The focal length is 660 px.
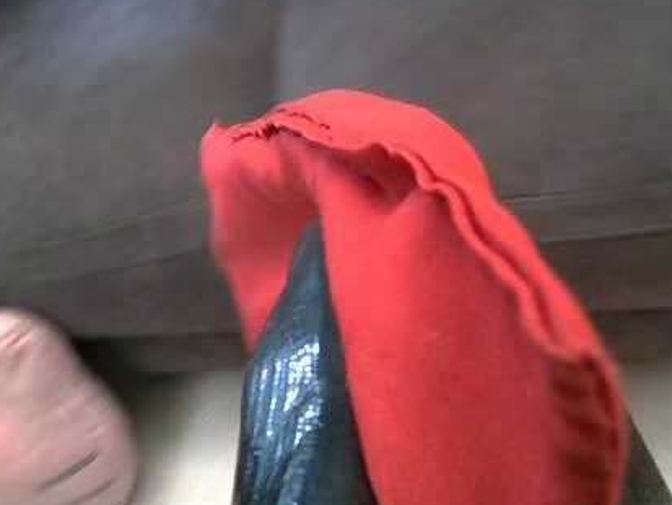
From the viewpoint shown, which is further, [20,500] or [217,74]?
[20,500]

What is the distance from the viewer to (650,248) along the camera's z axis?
466 millimetres

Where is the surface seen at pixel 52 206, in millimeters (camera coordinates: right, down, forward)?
(-242, -40, 556)

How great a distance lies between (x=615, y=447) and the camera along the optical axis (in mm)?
81

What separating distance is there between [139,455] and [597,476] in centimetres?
82.0

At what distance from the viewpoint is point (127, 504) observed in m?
0.783

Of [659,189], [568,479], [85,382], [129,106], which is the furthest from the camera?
[85,382]

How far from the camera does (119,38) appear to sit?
0.625m

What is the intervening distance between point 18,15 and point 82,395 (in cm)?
45.1

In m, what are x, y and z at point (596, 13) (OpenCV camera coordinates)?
(0.187, -0.171, 0.472)

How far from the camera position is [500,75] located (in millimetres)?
472

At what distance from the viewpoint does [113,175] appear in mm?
543

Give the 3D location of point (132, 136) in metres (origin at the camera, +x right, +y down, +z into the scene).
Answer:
(-0.171, -0.098, 0.549)

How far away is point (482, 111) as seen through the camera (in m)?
0.467

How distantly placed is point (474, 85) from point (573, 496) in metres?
0.428

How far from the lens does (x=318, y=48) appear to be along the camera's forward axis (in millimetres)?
545

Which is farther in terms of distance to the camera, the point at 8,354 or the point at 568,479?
the point at 8,354

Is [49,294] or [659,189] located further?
[49,294]

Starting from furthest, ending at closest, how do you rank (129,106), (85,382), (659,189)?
(85,382) → (129,106) → (659,189)

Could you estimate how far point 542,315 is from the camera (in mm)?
85

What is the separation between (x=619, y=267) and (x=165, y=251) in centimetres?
35.4

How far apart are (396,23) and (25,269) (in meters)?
0.387

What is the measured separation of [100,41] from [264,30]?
0.173 m
